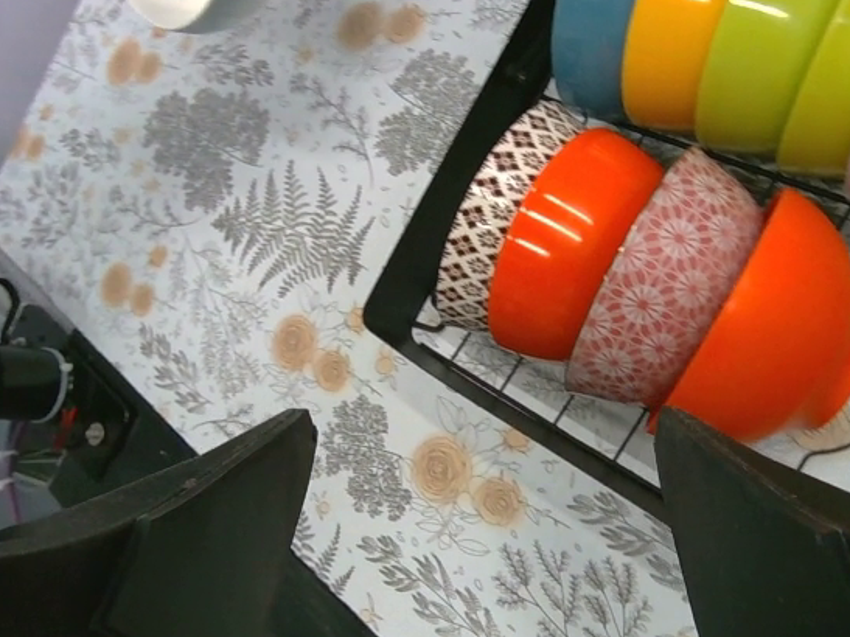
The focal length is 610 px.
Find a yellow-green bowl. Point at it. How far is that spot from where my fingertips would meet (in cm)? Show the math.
Where the fingertips would meet: pixel (482, 422), depth ≈ 14.9 cm
Yellow-green bowl: pixel (779, 10), depth ≈ 21.4 cm
Forward = object depth - fingertip depth = 21.4 - 14.9 = 6.5 cm
Right of the fingertips ≈ 10.4 cm
Down from the fingertips ≈ -13.8 cm
Distance = √(forward² + right² + down²) = √(6.5² + 10.4² + (-13.8)²) = 18.5 cm
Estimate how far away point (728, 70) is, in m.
0.232
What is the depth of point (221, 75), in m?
0.506
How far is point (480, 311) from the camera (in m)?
0.265
